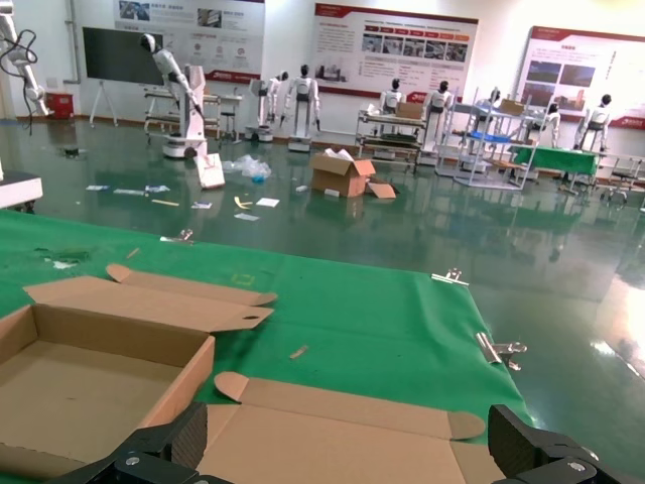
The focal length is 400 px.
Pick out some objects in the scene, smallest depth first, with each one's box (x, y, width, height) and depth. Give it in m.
- open cardboard box: [198, 372, 306, 112], 0.406 m
- open cardboard box: [0, 266, 275, 212], 0.481 m
- white paper sheet: [255, 198, 25, 10], 4.006 m
- open cardboard box: [309, 153, 67, 45], 4.436 m
- clear plastic bag: [222, 154, 49, 29], 5.086 m
- white humanoid robot: [140, 33, 67, 125], 5.328 m
- white humanoid robot: [573, 94, 39, 58], 6.241 m
- red and white poster: [518, 26, 127, 103], 6.303 m
- white humanoid robot: [423, 81, 31, 71], 6.736 m
- black display screen: [83, 27, 79, 58], 6.874 m
- red and white poster: [312, 3, 166, 99], 6.886 m
- white humanoid robot: [380, 79, 26, 36], 6.907 m
- white humanoid robot: [281, 65, 39, 87], 6.914 m
- red and white poster: [114, 0, 151, 84], 6.965 m
- red box: [45, 93, 29, 26], 7.083 m
- white humanoid robot: [245, 71, 43, 71], 7.166 m

